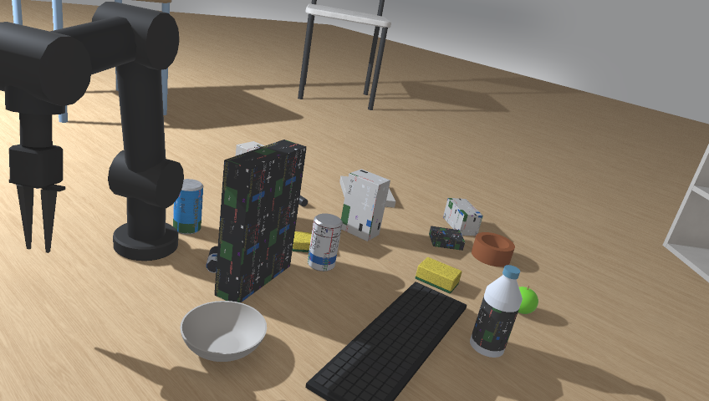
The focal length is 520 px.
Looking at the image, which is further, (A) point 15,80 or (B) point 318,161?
(B) point 318,161

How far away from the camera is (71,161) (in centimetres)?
153.6

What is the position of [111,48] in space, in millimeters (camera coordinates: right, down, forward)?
(-406, -255, 867)

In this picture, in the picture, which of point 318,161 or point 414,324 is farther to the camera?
point 318,161

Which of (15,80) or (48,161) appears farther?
(48,161)

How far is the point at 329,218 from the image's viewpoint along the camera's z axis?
1.192 metres

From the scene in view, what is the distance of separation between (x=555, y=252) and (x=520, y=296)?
601 millimetres

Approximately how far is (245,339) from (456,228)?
2.598 ft

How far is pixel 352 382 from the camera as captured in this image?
0.870 metres

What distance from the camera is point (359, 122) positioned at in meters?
2.524

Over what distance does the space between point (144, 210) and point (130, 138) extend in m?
0.161

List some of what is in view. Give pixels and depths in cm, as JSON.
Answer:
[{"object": "sponge", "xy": [438, 275], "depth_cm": 121.3}, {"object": "can", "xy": [324, 241], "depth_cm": 117.3}, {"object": "bottle", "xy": [497, 314], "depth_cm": 98.4}, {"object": "keyboard", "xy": [389, 348], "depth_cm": 96.6}]

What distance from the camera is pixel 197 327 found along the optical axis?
931 mm

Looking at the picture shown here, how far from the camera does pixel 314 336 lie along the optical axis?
0.989m

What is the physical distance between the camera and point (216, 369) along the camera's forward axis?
86.7cm

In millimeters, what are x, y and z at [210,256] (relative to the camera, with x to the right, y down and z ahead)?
(-315, 122, 1134)

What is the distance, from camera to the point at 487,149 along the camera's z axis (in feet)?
8.043

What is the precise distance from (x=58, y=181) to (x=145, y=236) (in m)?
0.307
